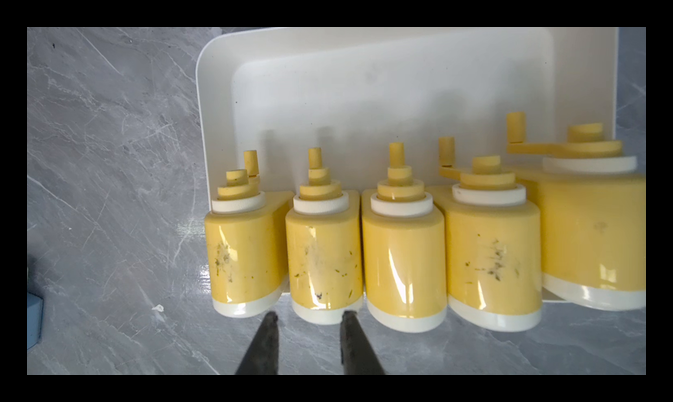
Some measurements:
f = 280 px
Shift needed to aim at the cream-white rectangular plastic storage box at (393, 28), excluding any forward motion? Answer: 6 centimeters right, 8 centimeters up
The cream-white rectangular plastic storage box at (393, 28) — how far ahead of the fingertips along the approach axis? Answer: 16 centimeters
